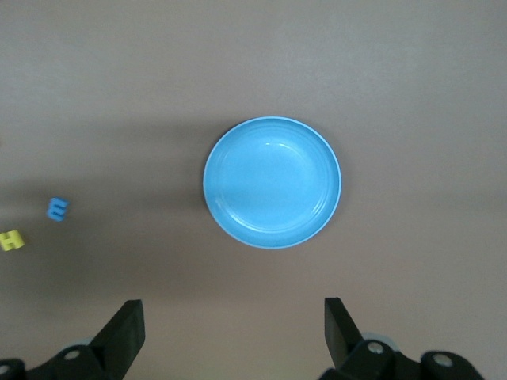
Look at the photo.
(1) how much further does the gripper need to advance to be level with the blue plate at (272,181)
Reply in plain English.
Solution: Depth-wise, along the approach, the blue plate lies in front of the fingers by 297 millimeters.
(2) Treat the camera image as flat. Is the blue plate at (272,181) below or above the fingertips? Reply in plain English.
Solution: In the camera image, the blue plate at (272,181) is above the fingertips.
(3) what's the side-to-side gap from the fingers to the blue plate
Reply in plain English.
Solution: The horizontal offset in the image from the tool tip to the blue plate is 38 millimeters to the right.
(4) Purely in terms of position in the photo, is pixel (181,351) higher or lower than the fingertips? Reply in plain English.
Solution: Pixel (181,351) is lower in the photo.
